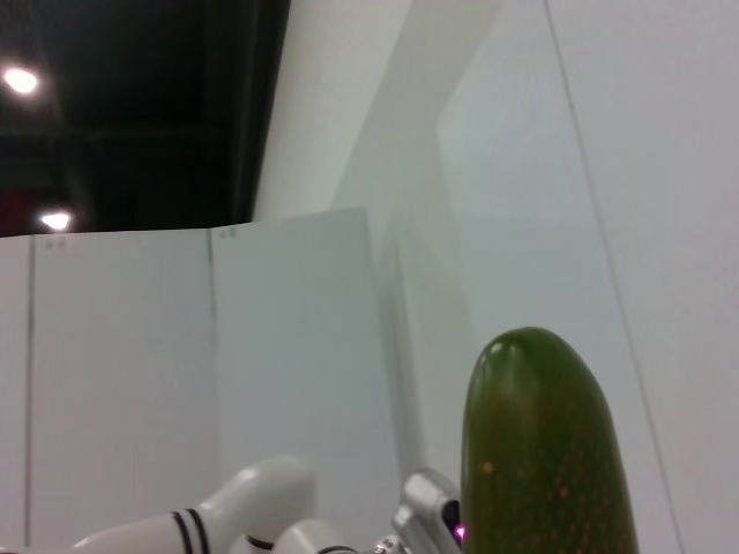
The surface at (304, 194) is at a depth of two hundred forty-five centimetres.
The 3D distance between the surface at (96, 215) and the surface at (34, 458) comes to three hundred fifty-seven centimetres.
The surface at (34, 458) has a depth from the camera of one hundred forty-four centimetres.
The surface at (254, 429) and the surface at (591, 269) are ninety-five centimetres apart.
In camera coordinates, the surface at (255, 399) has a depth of one hundred fifty-two centimetres.
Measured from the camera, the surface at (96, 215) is four hundred seventy-one centimetres away.
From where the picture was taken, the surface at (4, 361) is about one hundred forty-seven centimetres away.
